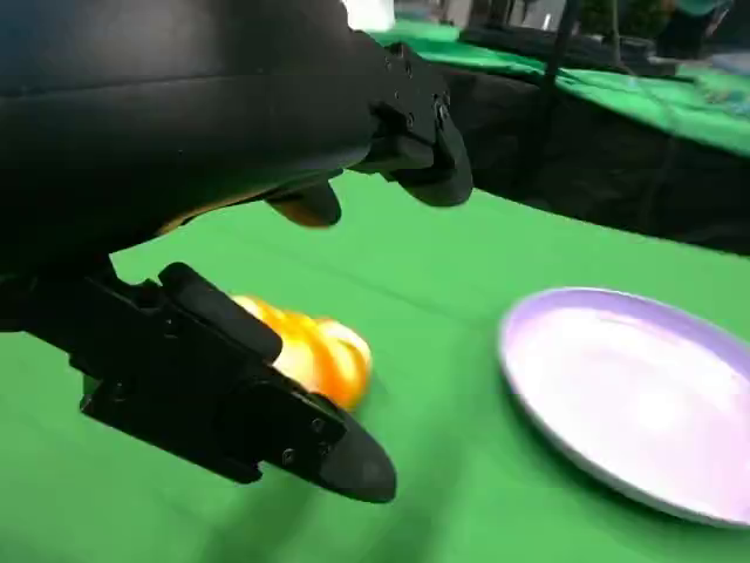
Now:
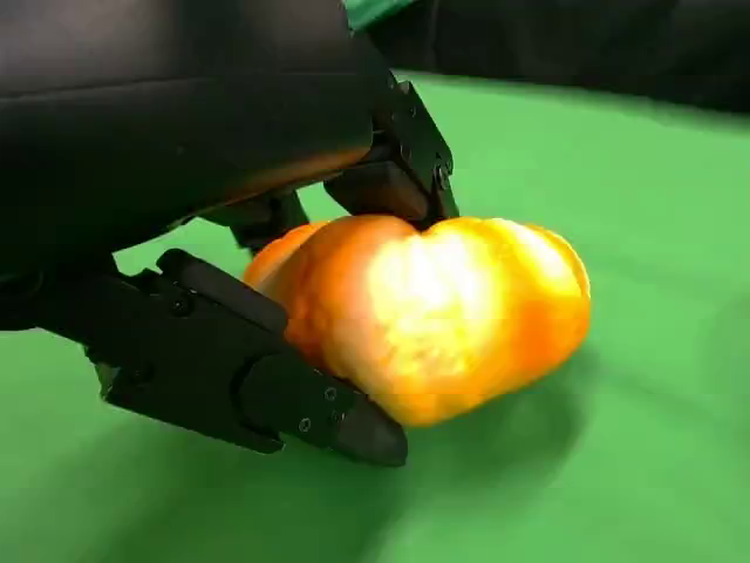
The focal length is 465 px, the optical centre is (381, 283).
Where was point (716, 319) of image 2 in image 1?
[465, 334]
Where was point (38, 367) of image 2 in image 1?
[52, 390]
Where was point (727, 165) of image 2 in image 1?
[493, 226]
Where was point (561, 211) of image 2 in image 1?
[391, 262]
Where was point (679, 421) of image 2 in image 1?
[438, 389]
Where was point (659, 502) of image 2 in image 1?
[424, 425]
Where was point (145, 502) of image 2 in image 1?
[168, 457]
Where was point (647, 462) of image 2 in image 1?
[421, 409]
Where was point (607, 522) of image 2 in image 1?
[401, 436]
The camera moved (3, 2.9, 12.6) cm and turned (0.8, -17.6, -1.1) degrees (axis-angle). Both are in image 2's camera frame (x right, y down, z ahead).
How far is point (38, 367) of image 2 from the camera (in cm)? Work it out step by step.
In image 1: (52, 390)
Lens distortion: small
Without the rotation = (52, 390) rotated by (-0.8, 17.6, 1.1) degrees = (231, 377)
Parallax in x = 231 - 38 = 193 px
Pixels from centre = 231 - 381 = -150 px
Depth = (focal length * move right - pixels from centre * move ahead) / parallax = (465 * 3 - (-150) * 12.6) / 193 = (1395 - (-1890)) / 193 = 3285 / 193 = 17.0 cm
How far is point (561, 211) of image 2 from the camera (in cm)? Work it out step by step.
In image 1: (391, 262)
Lens distortion: small
Without the rotation = (391, 262) rotated by (-0.8, 17.6, 1.1) degrees = (540, 269)
Parallax in y = 269 - 211 = 58 px
Pixels from centre = 269 - 283 = -14 px
Depth = (focal length * move down - pixels from centre * move ahead) / parallax = (465 * 2.9 - (-14) * 12.6) / 58 = (1348.5 - (-176.4)) / 58 = 1524.9 / 58 = 26.3 cm
